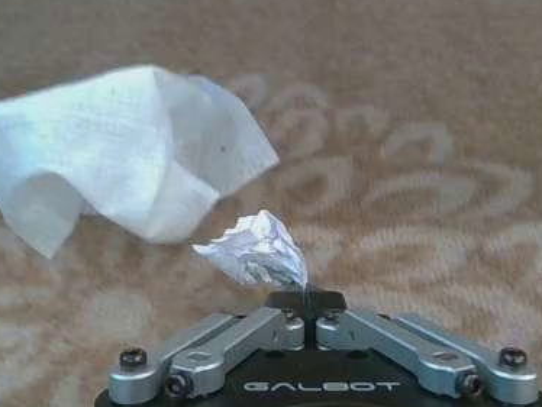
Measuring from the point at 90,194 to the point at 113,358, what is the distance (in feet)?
0.231

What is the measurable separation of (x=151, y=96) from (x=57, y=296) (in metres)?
0.102

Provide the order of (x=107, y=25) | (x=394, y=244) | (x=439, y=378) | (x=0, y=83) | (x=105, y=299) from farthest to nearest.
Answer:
(x=107, y=25), (x=0, y=83), (x=394, y=244), (x=105, y=299), (x=439, y=378)

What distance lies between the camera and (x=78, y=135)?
25.4 centimetres

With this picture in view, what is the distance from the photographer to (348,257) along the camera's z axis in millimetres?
267

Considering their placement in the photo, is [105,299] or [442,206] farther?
[442,206]

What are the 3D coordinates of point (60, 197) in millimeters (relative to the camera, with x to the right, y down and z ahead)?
(-95, -3, 257)

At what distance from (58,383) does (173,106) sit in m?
0.135

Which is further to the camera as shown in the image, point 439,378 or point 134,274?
point 134,274

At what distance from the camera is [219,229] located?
283 millimetres

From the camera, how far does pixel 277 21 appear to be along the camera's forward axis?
47.6 cm

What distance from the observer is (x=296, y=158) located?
0.326 meters

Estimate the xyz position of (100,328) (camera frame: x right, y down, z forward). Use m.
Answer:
(-0.070, 0.051, 0.238)

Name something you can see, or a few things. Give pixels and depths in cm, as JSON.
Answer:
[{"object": "small foil scrap", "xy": [252, 248], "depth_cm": 21.5}]

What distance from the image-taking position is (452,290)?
0.823ft

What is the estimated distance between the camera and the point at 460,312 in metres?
0.243

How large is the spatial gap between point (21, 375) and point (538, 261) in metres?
0.227

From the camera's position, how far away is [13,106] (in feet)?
0.856
